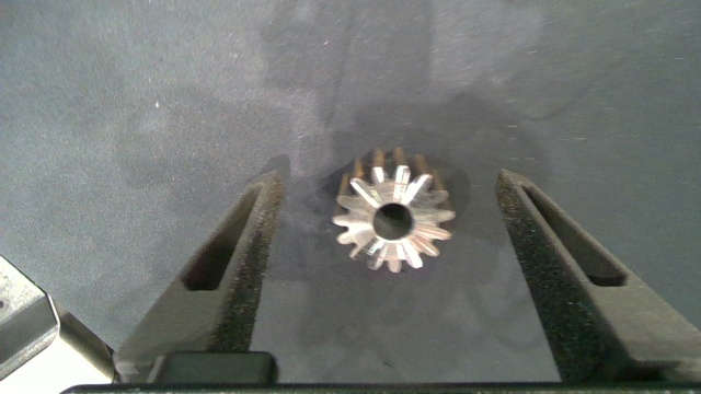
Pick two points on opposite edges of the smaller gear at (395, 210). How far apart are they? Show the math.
Real span ≈ 3.8 cm
Edge pixels: (338, 198), (446, 221)
Apparent span = √((446 − 338)² + (221 − 198)²) = 110 px
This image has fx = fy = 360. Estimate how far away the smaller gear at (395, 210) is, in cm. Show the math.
Distance from the camera = focal length × real span ÷ apparent span = 360 × 3.8 ÷ 110 = 12.4 cm
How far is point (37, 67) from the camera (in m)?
0.134
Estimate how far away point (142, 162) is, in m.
0.147
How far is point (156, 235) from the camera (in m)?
0.161
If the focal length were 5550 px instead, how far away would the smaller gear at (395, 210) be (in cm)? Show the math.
Distance from the camera = focal length × real span ÷ apparent span = 5550 × 3.8 ÷ 110 = 191.7 cm
